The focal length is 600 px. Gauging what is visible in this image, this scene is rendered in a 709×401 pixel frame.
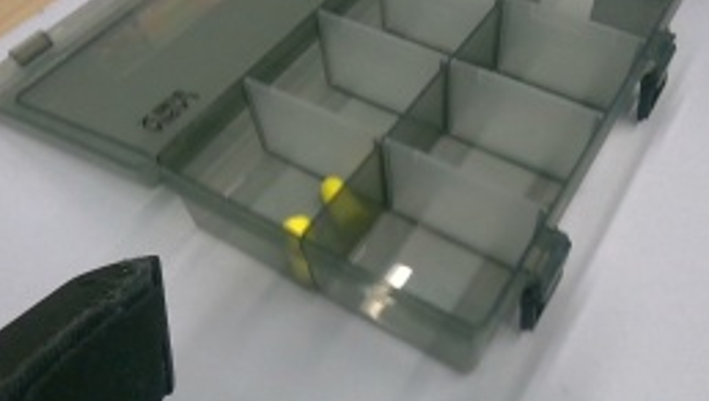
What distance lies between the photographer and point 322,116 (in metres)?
0.227

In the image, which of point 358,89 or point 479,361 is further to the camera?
point 358,89

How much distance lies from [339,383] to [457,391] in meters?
0.041

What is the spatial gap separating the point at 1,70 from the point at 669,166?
0.318 metres

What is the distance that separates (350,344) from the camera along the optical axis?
0.213 metres

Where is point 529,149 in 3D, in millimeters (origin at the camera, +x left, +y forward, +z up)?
(-72, 243, 21)

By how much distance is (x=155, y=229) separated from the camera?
0.252m

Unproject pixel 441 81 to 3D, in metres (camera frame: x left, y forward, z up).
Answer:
(-0.035, 0.239, 0.047)

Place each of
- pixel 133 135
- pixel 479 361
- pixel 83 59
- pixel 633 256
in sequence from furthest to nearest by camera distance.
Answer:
1. pixel 83 59
2. pixel 133 135
3. pixel 633 256
4. pixel 479 361

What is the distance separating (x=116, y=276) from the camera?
0.270ft

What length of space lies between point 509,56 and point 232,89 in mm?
128

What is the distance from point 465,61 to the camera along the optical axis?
253 mm

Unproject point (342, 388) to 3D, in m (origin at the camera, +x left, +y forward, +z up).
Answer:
(0.004, 0.204, -0.065)

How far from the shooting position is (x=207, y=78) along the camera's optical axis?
0.301 meters

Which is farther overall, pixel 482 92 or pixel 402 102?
pixel 402 102

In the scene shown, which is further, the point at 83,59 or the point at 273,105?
the point at 83,59

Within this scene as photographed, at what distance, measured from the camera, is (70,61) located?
316mm

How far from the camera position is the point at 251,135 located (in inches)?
10.22

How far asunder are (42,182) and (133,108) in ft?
0.168

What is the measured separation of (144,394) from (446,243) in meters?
0.165

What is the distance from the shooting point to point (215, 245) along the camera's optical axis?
24.4 cm

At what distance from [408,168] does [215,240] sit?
0.085 meters

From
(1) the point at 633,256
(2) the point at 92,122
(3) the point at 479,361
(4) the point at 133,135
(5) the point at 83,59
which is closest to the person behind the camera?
(3) the point at 479,361
